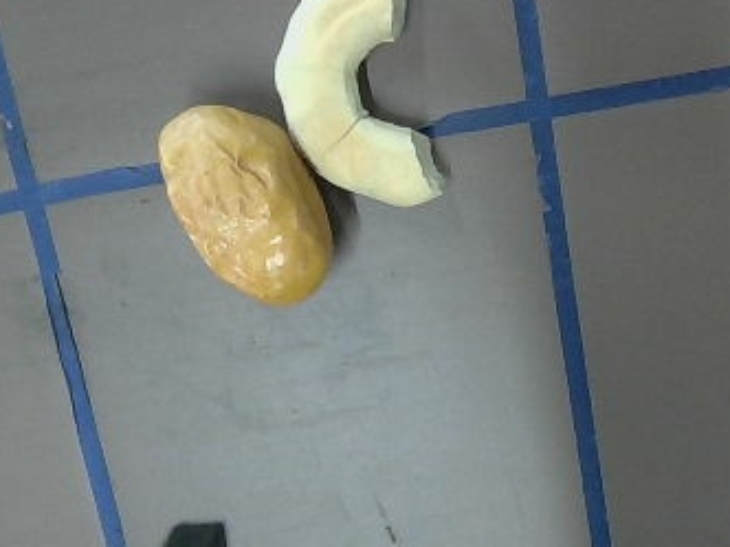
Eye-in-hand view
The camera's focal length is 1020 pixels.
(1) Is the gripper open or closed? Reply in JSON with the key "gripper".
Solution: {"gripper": "unclear"}
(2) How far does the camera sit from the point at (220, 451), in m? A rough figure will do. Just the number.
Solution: 0.49
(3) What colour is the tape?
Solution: The tape is blue.
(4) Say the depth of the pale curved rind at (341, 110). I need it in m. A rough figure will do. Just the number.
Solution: 0.44
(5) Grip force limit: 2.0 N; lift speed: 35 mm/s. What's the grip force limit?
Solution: 2.0 N
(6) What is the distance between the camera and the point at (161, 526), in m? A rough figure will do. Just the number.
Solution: 0.50
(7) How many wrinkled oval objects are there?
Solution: Just one.
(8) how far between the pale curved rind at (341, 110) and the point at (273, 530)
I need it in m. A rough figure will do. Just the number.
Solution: 0.20
